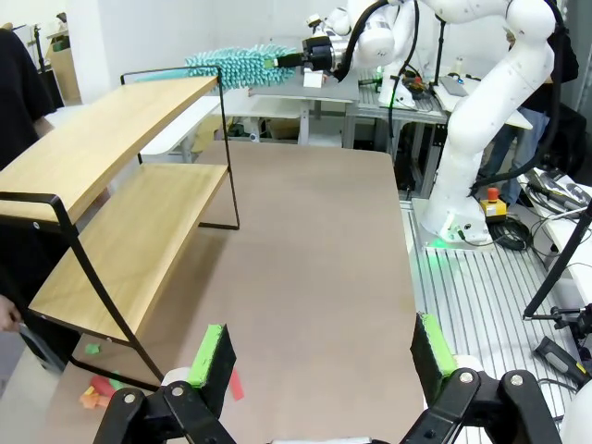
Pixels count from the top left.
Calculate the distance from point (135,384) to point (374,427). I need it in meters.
~0.372m
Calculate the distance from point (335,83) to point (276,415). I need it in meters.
~1.945m
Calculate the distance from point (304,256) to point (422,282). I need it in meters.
~0.336m
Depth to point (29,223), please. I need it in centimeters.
About 22.8cm.
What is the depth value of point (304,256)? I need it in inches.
27.0in or so.
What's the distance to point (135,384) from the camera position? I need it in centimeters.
Around 45.0cm.
